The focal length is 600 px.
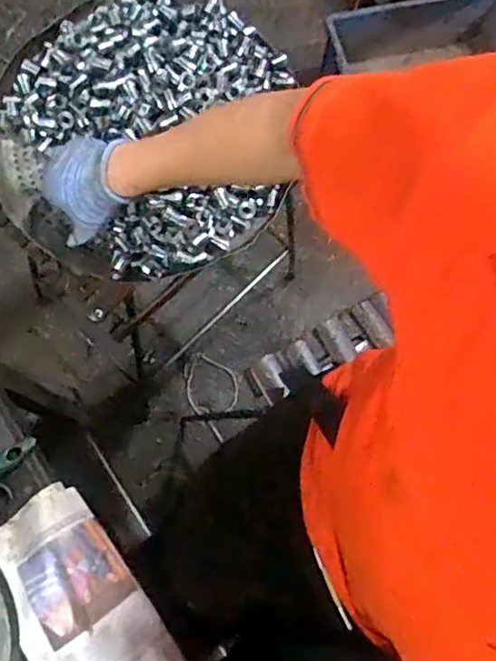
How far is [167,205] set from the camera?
0.682m

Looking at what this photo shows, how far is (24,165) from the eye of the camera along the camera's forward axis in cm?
73.9

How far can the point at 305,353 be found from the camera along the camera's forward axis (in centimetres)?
77.2

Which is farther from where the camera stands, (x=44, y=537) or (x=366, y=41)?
(x=366, y=41)

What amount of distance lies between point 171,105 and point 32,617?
542 mm

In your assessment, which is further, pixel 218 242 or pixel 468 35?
pixel 468 35

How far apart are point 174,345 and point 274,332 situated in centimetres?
23.5

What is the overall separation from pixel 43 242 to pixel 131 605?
0.404 meters

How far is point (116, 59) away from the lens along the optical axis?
2.296ft

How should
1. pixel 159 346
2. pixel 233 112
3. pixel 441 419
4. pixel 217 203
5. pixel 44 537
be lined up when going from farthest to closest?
pixel 159 346 > pixel 217 203 > pixel 44 537 > pixel 233 112 > pixel 441 419

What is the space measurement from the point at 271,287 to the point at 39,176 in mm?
718

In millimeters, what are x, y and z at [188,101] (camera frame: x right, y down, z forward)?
(-68, -261, 673)

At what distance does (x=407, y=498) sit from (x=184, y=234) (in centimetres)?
44.9

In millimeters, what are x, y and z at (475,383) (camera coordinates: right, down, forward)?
(94, 22, 253)

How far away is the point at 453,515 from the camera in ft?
0.960

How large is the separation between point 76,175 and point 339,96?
0.987 feet

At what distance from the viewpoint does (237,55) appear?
73.2 cm

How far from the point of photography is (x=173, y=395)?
1365 mm

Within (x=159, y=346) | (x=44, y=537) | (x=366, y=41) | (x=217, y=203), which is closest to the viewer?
(x=44, y=537)

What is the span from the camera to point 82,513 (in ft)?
2.001

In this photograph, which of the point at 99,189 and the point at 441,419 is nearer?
the point at 441,419

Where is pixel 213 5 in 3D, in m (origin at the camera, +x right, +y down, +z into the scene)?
(-0.044, -0.418, 0.752)

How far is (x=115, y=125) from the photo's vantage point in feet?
2.288
